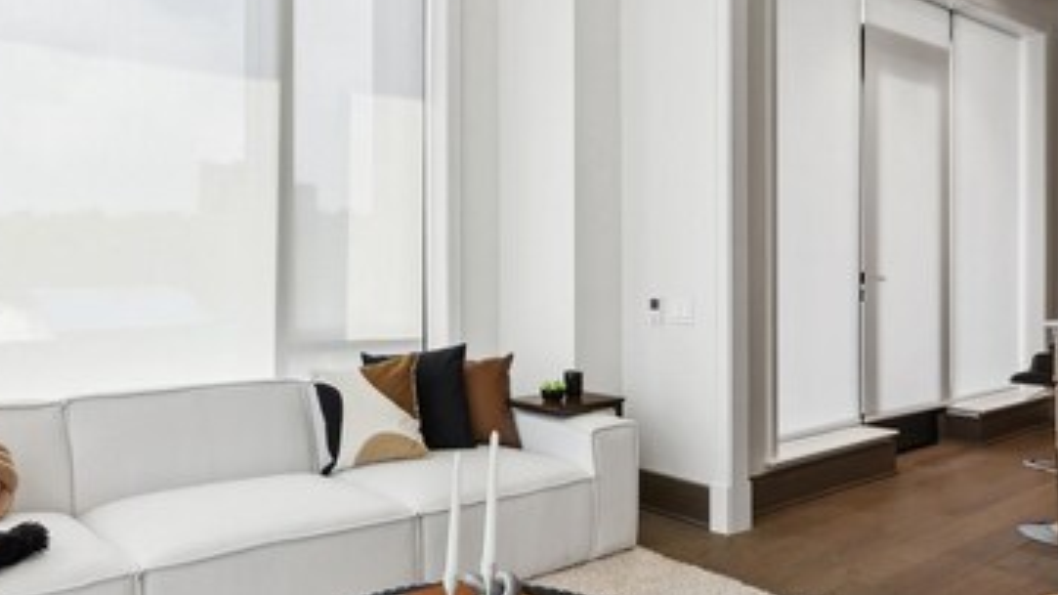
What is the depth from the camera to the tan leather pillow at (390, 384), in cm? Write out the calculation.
Opposite edges: (412, 352), (413, 418)
Real size parallel to the image plane ≈ 26.2 cm
Size in the image = √((413 − 412)² + (418 − 352)²) = 66 px
Focal length ≈ 890 px
Depth = focal length × real size ÷ size in the image = 890 × 26.2 ÷ 66 = 353.3 cm
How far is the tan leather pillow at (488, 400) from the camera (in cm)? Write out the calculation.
Opposite edges: (500, 355), (509, 447)
Real size parallel to the image plane ≈ 38.1 cm
Size in the image = √((509 − 500)² + (447 − 355)²) = 92 px
Depth = focal length × real size ÷ size in the image = 890 × 38.1 ÷ 92 = 368.6 cm
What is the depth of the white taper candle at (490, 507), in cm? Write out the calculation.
Opposite edges: (492, 432), (487, 583)
Real size parallel to the image plane ≈ 28.9 cm
Size in the image = √((492 − 487)² + (583 − 432)²) = 151 px
Depth = focal length × real size ÷ size in the image = 890 × 28.9 ÷ 151 = 170.3 cm
